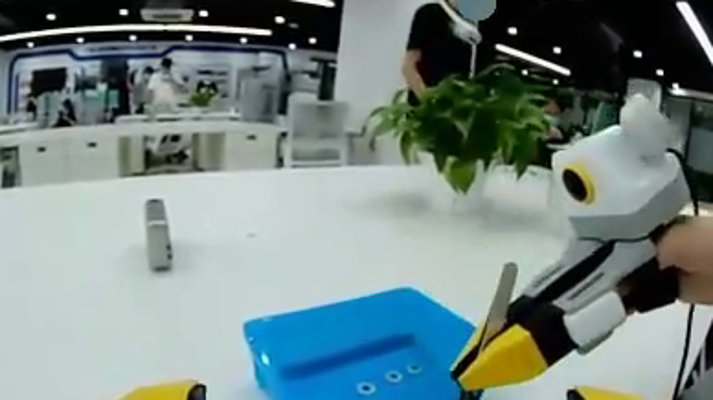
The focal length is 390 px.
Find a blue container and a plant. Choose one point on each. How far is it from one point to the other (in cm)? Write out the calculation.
Blue container: pixel (355, 371), depth ~ 30.8 cm
Plant: pixel (473, 123), depth ~ 73.4 cm
Difference in the image plane ~ 35.4 cm
Depth difference = 73.4 - 30.8 = 42.6 cm
Total distance = sqrt(difference in the image plane**2 + depth difference**2) = sqrt(35.4**2 + 42.6**2) = 55.4 cm
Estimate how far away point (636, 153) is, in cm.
18.9
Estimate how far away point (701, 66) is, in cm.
407.4
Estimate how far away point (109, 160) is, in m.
2.05
